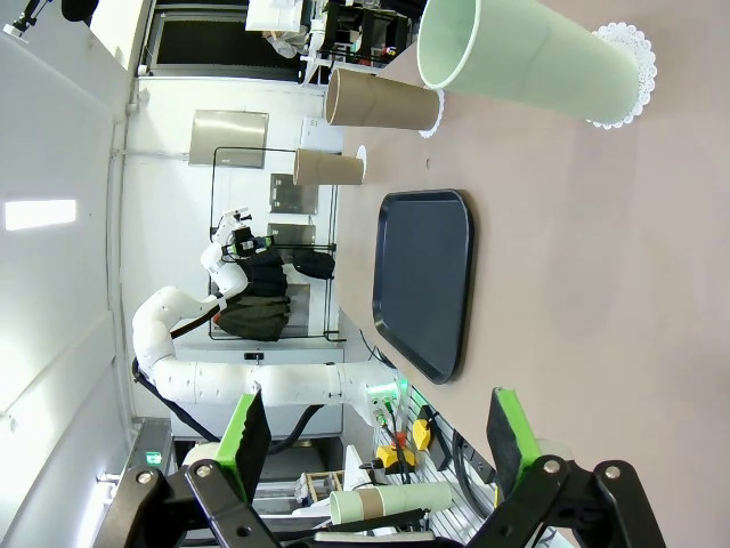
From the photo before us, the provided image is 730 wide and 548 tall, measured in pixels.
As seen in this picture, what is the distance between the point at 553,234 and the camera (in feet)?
1.170

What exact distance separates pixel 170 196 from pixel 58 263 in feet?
5.428

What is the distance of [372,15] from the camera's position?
8.354 feet

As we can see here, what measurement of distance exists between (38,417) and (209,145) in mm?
3079

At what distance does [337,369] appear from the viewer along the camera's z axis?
41.44 inches

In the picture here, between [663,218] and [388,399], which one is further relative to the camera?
[388,399]

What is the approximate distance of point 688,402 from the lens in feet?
0.695

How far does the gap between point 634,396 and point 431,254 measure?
14.97 inches

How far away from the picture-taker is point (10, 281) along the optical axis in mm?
1788

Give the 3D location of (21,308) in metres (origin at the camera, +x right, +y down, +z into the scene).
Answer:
(-2.131, 0.111, 1.917)

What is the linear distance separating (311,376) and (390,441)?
0.893 ft

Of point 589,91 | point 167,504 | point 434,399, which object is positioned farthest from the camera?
point 434,399

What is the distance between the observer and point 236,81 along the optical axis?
153.13 inches

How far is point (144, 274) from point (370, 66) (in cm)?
306.7

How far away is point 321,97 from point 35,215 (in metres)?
3.137

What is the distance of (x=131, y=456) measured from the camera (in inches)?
160.87

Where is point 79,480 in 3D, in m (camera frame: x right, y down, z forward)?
(-2.358, 1.552, 2.561)

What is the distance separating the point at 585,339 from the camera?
317 mm

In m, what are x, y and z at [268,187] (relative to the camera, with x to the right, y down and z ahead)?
(-1.036, -1.088, 4.213)

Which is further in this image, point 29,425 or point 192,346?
point 192,346

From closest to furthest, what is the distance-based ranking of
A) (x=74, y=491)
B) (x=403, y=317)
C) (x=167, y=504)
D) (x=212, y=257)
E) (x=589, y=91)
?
1. (x=167, y=504)
2. (x=589, y=91)
3. (x=403, y=317)
4. (x=212, y=257)
5. (x=74, y=491)

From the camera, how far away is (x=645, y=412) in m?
0.248

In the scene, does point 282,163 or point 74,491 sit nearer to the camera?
point 74,491
